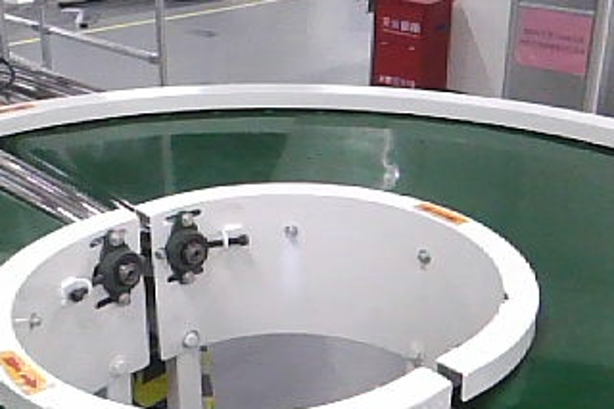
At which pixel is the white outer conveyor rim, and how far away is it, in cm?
(386, 108), 179.5 cm
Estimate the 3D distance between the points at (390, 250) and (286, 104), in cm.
61.8
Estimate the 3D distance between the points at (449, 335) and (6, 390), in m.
0.610
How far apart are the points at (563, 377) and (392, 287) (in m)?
0.391
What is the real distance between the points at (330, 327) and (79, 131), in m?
0.655
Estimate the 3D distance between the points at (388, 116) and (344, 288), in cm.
53.5
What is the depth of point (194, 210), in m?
1.310
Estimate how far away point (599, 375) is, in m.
0.989
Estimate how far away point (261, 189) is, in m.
1.348
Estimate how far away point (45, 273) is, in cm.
113.0
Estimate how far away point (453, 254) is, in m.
1.225
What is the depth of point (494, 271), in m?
1.136
